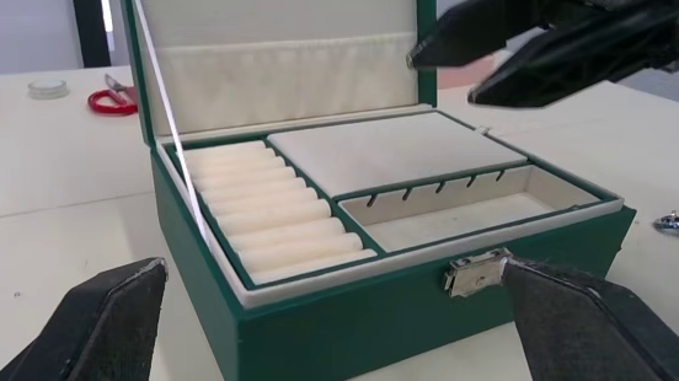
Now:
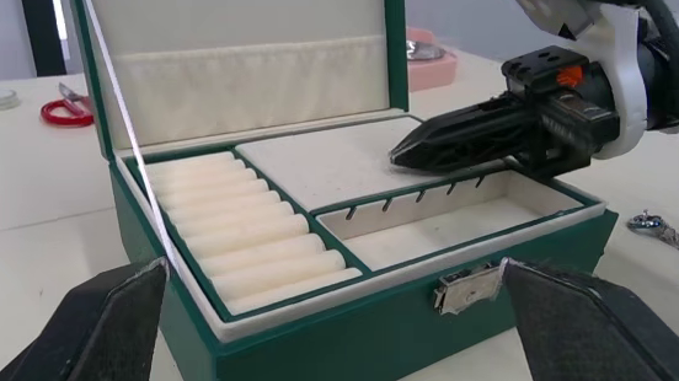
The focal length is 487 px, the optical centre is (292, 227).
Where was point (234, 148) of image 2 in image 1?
[266, 137]
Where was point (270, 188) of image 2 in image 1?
[297, 175]
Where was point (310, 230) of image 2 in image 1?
[332, 214]
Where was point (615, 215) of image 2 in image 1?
[633, 212]
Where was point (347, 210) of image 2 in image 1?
[368, 198]
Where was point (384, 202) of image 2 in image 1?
[404, 191]
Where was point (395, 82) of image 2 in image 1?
[424, 79]
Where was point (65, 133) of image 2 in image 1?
[109, 121]
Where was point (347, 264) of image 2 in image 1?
[364, 246]
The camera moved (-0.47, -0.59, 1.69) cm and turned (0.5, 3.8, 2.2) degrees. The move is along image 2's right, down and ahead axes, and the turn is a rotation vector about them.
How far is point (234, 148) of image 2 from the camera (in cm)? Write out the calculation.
Match in image 1: (266, 137)
Lens distortion: small
With the camera's turn undone = (266, 137) rotated by (-0.5, -3.8, -2.2) degrees = (230, 143)
Parallax in y = 143 - 148 = -5 px, too small to triangulate
Depth by eye ≈ 30.8 cm
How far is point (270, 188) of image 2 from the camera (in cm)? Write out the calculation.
Match in image 1: (297, 175)
Lens distortion: small
With the camera's turn undone = (297, 175) rotated by (-0.5, -3.8, -2.2) degrees = (263, 180)
Parallax in y = 180 - 188 = -8 px, too small to triangulate
Depth by eye ≈ 26.5 cm
